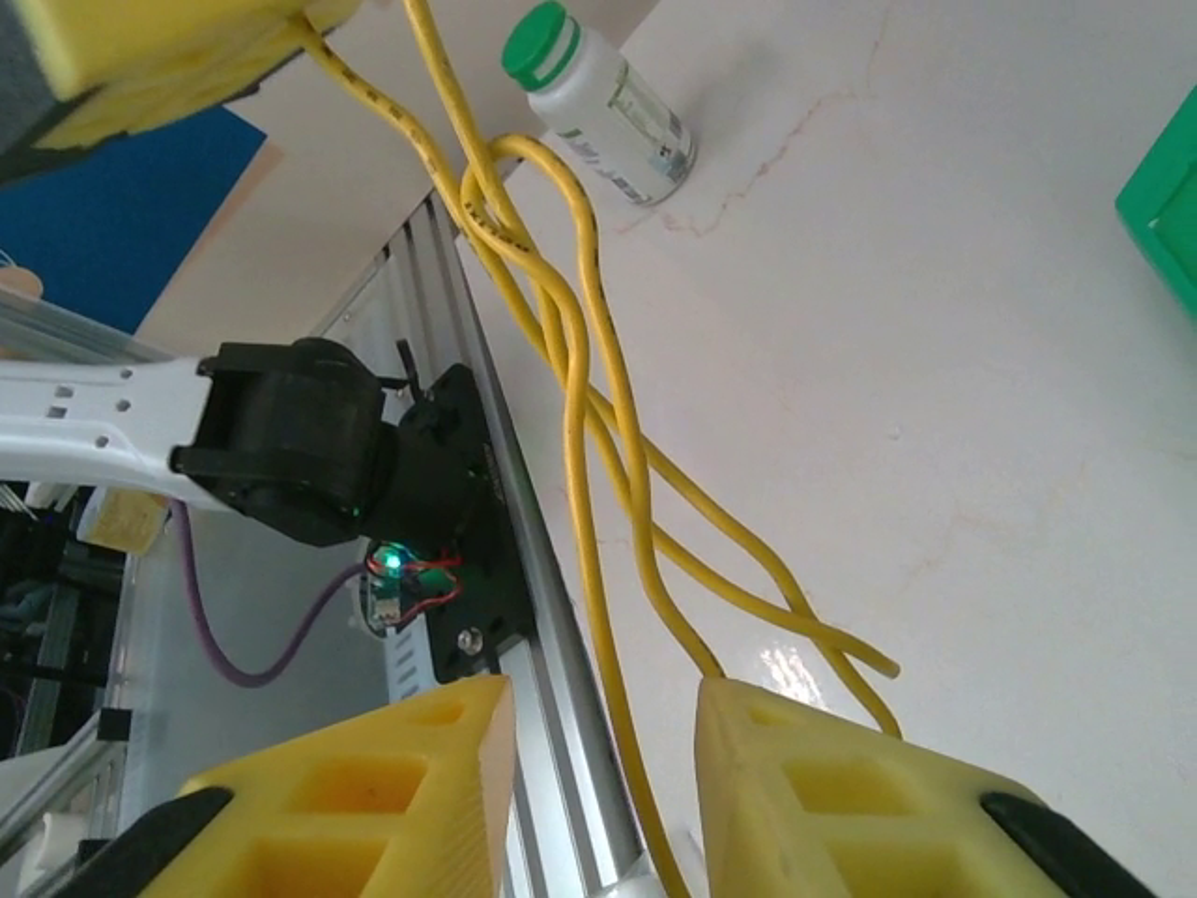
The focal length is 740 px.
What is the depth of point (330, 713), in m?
0.45
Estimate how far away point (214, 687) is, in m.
0.58
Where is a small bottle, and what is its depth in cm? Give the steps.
Location: (584, 88)
Opposite edges: (562, 140), (633, 70)
Size in pixels = √((633 − 562)² + (140 − 70)²) = 100 px
Physical size ≈ 4.8 cm
Depth = focal length × physical size / size in pixels = 740 × 4.8 / 100 = 35.5 cm
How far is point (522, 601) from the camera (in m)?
0.37
